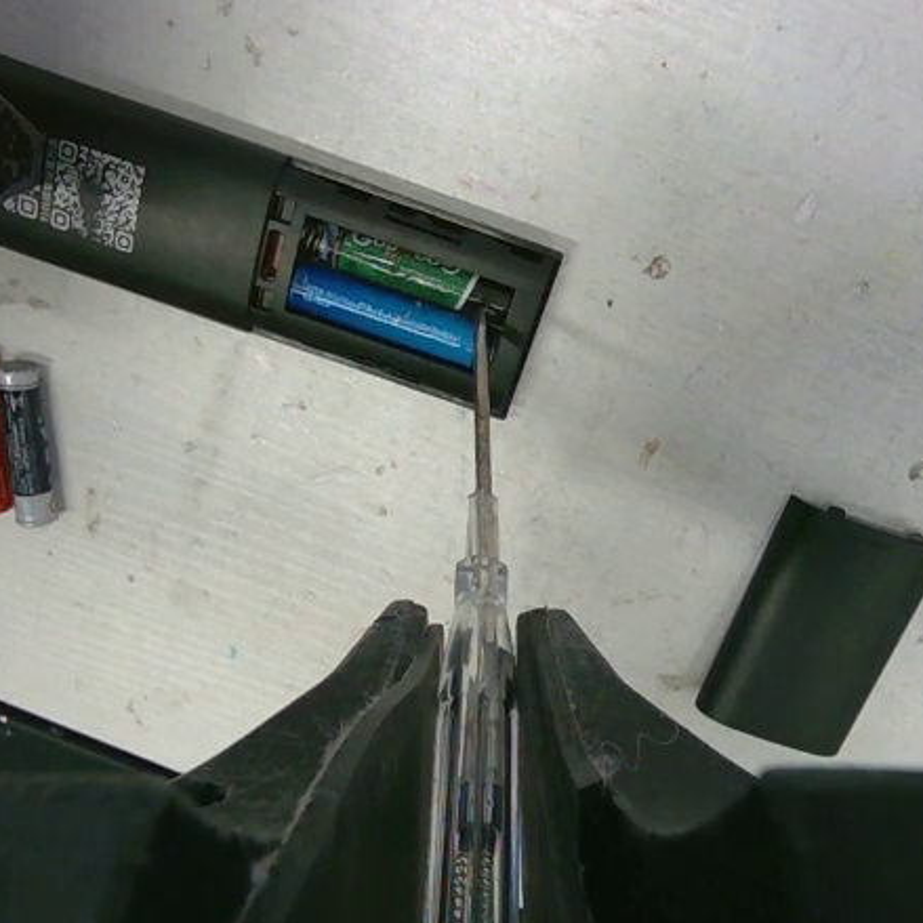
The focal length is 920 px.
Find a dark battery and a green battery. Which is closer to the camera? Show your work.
Dark battery: pixel (19, 373), depth ≈ 22.1 cm
Green battery: pixel (347, 251), depth ≈ 19.4 cm
Compare the depths: 19.4 < 22.1
Closer to the camera: green battery
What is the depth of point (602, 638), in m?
0.241
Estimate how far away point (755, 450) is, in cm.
21.4
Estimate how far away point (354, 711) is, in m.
0.092
